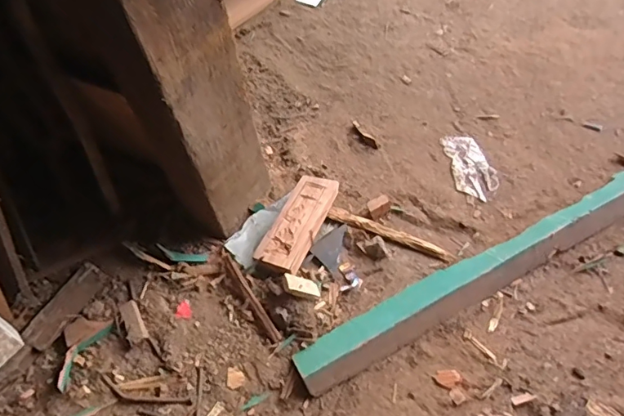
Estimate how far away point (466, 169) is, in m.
0.759
